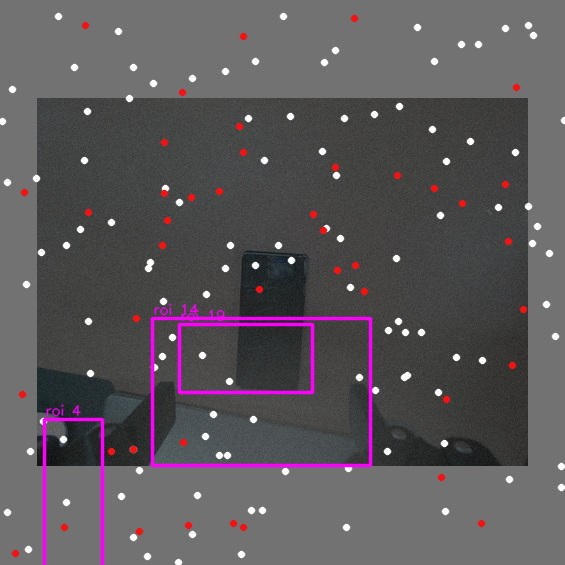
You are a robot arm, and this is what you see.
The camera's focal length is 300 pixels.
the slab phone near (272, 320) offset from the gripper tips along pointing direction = 0.165 m
